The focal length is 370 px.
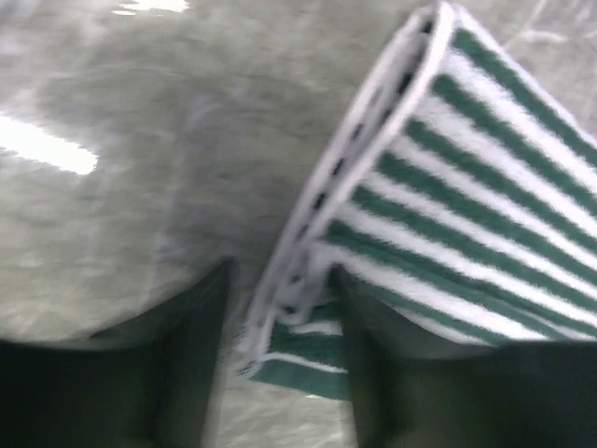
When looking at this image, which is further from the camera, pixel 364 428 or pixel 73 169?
pixel 73 169

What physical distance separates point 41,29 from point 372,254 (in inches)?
5.55

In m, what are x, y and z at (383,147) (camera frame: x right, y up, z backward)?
(0.034, 0.031, -0.144)

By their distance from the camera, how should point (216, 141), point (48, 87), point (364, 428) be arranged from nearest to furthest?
point (364, 428)
point (48, 87)
point (216, 141)

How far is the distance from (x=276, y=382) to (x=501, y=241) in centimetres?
13.3

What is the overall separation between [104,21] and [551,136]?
0.614 feet

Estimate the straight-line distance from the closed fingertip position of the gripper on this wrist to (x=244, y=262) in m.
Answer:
0.02

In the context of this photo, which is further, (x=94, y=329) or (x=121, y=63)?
(x=94, y=329)

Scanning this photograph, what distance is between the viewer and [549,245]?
19.8cm

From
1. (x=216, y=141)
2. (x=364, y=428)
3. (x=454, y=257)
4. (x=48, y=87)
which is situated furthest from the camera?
(x=454, y=257)

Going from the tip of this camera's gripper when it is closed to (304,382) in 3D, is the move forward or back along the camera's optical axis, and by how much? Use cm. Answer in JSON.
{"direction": "forward", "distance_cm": 3.5}

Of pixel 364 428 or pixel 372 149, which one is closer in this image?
pixel 364 428

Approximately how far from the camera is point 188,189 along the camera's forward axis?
140mm

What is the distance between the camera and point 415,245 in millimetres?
168

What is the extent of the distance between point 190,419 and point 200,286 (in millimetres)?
38

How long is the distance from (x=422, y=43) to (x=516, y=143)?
2.50 inches

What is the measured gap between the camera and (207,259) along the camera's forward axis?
155 millimetres

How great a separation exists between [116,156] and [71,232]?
3.3 centimetres

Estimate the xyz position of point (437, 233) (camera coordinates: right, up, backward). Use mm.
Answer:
(65, -3, -168)

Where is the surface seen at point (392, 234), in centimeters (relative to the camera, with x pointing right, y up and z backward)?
(4.2, -0.4, -16.1)

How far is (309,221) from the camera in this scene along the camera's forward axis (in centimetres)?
15.7

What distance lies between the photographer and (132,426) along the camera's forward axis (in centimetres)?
6.4

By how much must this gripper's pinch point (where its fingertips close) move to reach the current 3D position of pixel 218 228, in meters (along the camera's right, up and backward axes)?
(-0.026, 0.017, -0.002)

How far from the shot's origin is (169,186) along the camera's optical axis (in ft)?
0.45

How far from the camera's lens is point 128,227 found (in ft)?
0.45

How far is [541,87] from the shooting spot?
0.18m

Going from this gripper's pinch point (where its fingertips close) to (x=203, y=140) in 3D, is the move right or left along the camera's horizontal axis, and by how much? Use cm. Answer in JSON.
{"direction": "left", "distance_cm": 2.9}
